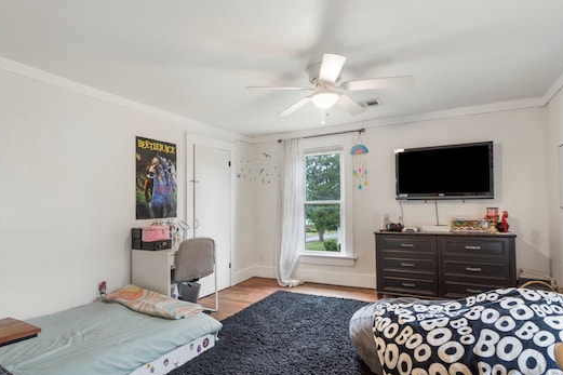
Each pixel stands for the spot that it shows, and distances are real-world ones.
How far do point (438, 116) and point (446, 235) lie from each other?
5.07 feet

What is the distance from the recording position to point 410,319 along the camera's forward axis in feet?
7.14

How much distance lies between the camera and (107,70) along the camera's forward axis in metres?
2.74

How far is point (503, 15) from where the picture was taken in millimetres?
2136

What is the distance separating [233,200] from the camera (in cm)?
505

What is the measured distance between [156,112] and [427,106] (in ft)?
10.6

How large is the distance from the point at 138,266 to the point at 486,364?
3064mm

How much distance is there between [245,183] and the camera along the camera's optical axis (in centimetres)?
539

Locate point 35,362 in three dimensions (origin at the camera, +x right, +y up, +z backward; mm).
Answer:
(-1551, -1100, -1962)

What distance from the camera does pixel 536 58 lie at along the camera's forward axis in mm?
2808

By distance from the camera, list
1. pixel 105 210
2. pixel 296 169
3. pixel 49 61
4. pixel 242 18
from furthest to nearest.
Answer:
pixel 296 169, pixel 105 210, pixel 49 61, pixel 242 18

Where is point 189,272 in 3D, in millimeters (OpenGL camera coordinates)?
(-958, -886, -3338)

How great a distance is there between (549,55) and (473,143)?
1460 millimetres

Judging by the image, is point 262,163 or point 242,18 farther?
point 262,163

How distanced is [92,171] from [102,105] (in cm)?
67

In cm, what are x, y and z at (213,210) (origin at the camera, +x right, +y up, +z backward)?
(-98, -33, -462)

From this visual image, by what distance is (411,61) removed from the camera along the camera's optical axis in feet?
9.00

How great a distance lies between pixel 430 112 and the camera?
14.3 ft

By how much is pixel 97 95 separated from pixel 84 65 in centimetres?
58

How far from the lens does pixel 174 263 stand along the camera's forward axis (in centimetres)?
328

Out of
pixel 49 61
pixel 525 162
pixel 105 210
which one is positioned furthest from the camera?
pixel 525 162

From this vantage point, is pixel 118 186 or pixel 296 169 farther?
pixel 296 169

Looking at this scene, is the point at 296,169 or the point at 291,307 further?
the point at 296,169
